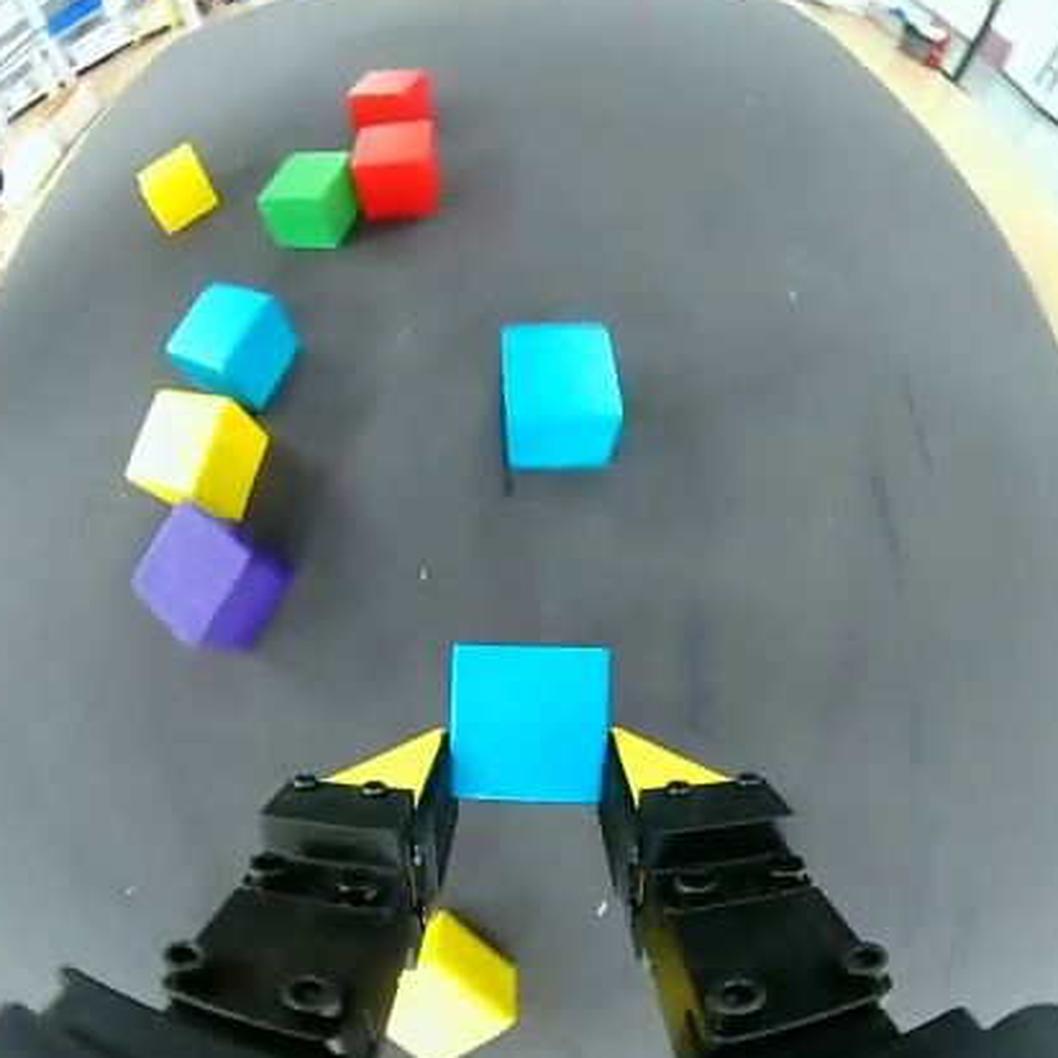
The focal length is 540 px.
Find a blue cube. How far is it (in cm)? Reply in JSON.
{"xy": [526, 700], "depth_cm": 9.8}
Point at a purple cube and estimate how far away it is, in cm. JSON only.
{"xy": [208, 582], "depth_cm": 11.8}
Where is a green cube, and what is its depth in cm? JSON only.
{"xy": [311, 206], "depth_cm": 16.0}
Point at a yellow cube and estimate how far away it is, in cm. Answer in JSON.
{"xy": [203, 444], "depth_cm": 12.8}
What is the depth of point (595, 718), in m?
0.10
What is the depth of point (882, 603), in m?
0.16
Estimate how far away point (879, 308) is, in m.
0.19
